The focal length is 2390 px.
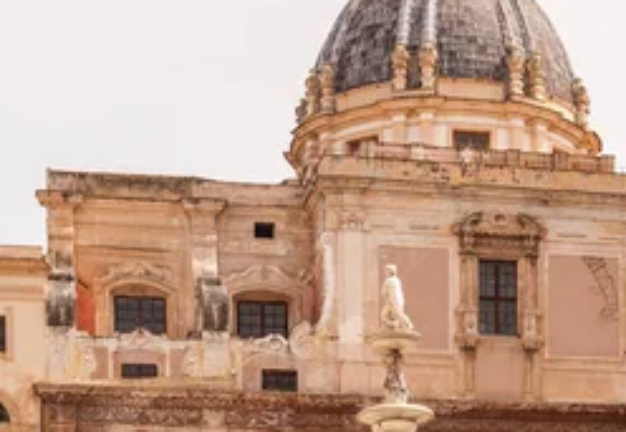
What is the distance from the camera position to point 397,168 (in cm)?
5168

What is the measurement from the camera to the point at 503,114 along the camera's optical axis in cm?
5666

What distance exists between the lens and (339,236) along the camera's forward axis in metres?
51.2

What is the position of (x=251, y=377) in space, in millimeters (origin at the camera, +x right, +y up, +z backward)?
(-1306, -3421, -50781)

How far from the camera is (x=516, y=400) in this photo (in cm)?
5075

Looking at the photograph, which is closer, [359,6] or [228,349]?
[228,349]

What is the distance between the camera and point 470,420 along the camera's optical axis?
166 ft

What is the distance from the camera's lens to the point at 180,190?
2077 inches

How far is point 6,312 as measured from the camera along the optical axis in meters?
49.7

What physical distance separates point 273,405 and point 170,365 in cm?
242

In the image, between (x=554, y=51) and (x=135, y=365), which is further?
(x=554, y=51)

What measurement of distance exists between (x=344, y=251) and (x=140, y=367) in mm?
4980

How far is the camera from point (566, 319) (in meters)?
51.9

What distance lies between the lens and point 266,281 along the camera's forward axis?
173 ft

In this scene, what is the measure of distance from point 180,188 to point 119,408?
222 inches

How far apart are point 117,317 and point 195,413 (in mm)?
3958

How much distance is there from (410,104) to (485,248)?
582cm

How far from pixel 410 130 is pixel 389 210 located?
529 centimetres

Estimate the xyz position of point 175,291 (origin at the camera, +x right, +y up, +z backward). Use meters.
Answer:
(-3.01, -1.66, -52.66)

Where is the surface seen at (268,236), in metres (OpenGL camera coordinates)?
(-0.98, -0.45, -53.32)
